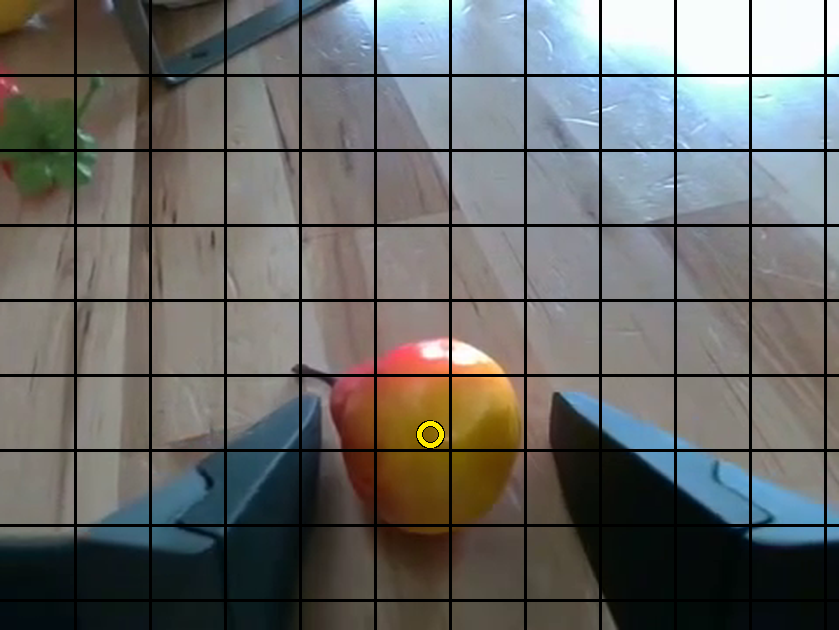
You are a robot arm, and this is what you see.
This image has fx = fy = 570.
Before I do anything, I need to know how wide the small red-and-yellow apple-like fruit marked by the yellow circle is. Approx. 3.1cm
